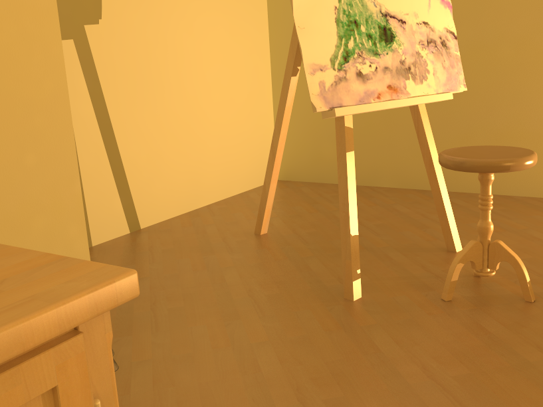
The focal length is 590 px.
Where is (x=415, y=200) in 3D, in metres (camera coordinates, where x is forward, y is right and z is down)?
(3.78, 0.93, -0.02)

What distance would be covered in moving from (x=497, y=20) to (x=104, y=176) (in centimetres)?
252

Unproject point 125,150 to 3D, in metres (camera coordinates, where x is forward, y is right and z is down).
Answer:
(3.36, -0.83, -0.30)

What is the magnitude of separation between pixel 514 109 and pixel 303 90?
59.8 inches

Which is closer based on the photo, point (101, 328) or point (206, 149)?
point (101, 328)

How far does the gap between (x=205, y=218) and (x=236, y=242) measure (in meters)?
0.59

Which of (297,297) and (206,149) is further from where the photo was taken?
(206,149)

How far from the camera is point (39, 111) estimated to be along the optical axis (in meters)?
1.29

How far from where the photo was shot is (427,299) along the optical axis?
2.25 metres

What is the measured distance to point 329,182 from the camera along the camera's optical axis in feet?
14.7

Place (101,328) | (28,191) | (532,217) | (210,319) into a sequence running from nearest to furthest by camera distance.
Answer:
(101,328)
(28,191)
(210,319)
(532,217)

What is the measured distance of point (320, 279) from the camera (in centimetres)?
252

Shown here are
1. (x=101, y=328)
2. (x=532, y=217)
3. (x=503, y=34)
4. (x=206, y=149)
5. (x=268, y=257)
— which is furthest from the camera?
(x=206, y=149)

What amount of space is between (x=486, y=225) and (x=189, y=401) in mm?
1262

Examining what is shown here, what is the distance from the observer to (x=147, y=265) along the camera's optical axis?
2.84m

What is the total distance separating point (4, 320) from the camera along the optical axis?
49cm

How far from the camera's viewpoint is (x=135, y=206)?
3.45 m

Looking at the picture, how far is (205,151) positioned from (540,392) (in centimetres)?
276

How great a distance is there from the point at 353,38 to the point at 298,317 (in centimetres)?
109

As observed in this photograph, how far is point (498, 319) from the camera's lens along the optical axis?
205cm

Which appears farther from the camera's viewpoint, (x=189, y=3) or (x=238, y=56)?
(x=238, y=56)

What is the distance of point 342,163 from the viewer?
2302 mm

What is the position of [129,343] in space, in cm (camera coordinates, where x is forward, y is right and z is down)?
(205, -49, 48)
